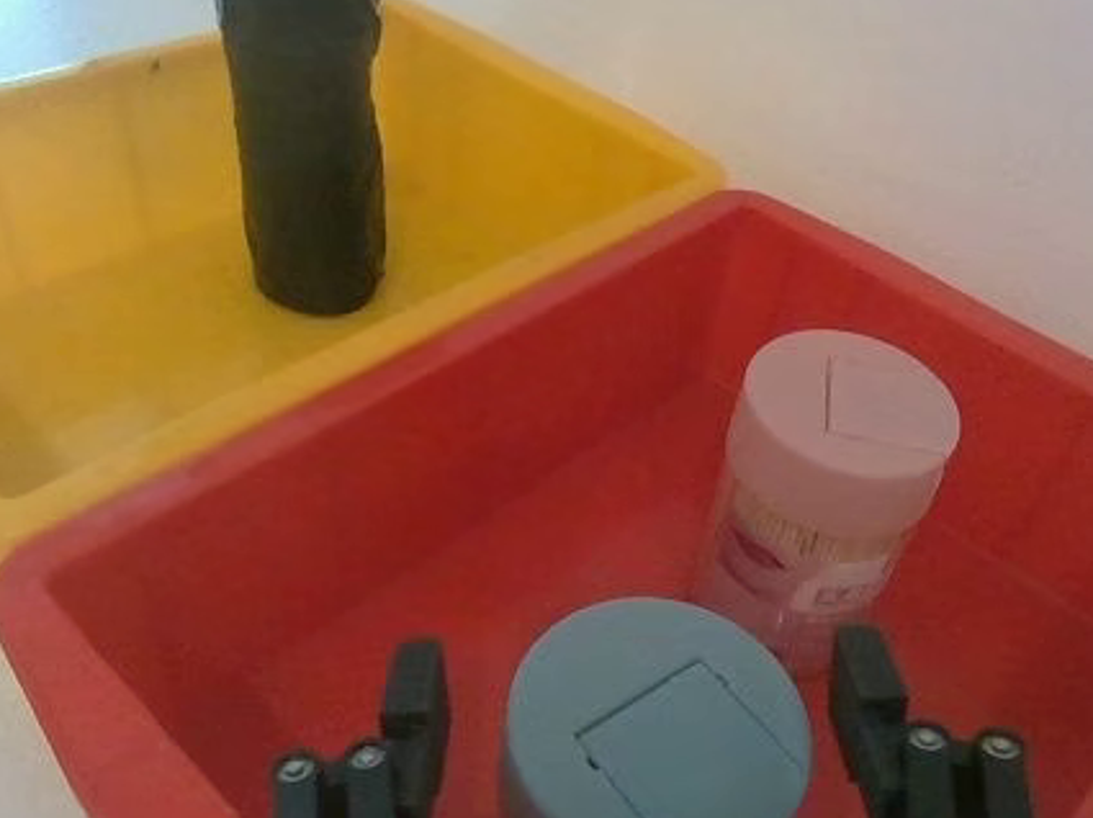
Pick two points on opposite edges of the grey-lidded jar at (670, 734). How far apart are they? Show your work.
Real span ≈ 4.9 cm
Endpoints: (505, 734), (811, 734)
Span in pixels = 811 - 505 = 306 px
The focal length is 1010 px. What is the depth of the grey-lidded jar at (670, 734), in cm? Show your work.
Distance = focal length * real span / span in pixels = 1010 * 4.9 / 306 = 16.2 cm
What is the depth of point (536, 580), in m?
0.28
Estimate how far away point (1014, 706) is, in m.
0.27
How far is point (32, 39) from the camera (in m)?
0.49
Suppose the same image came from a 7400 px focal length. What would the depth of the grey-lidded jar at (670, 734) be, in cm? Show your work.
Distance = focal length * real span / span in pixels = 7400 * 4.9 / 306 = 118.5 cm
